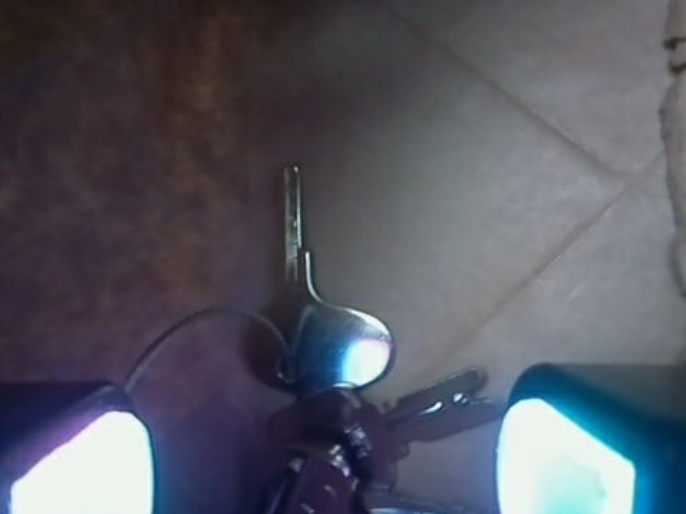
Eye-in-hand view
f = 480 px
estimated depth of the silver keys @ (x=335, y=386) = 10 centimeters
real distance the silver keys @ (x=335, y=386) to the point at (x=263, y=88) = 7 centimeters
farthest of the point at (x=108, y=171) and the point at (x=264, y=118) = The point at (x=264, y=118)
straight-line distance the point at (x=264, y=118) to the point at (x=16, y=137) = 6 centimeters
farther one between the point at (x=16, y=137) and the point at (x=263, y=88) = The point at (x=263, y=88)
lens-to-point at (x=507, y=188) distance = 9 centimeters
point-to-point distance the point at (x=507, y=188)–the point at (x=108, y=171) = 8 centimeters
